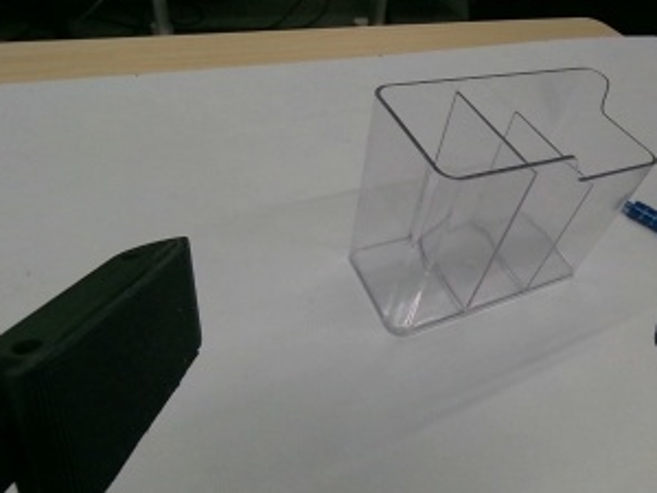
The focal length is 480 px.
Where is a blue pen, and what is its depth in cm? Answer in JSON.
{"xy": [642, 213], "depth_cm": 32.8}
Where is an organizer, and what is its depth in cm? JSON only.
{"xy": [465, 257], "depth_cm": 20.4}
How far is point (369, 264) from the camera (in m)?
0.239
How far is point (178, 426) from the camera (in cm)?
18.9
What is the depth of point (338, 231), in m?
0.275
